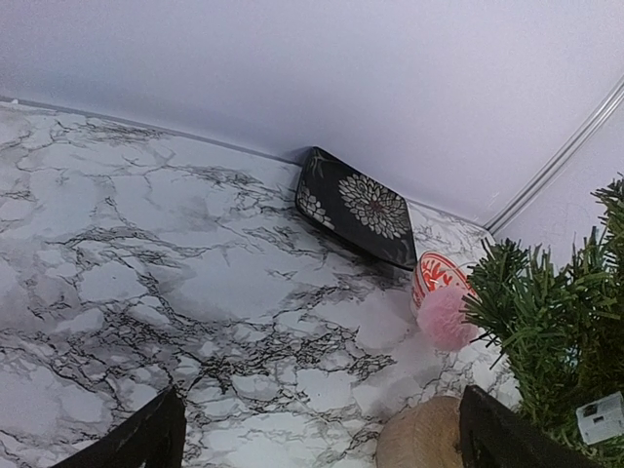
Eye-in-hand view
Going by the picture, should the pink pompom be shifted right or left to make it less off-centre? Return JSON.
Answer:
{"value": "left"}
Would lifting the pink pompom straight up in the picture leave it on the left side of the image? Return JSON.
Answer:
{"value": "no"}
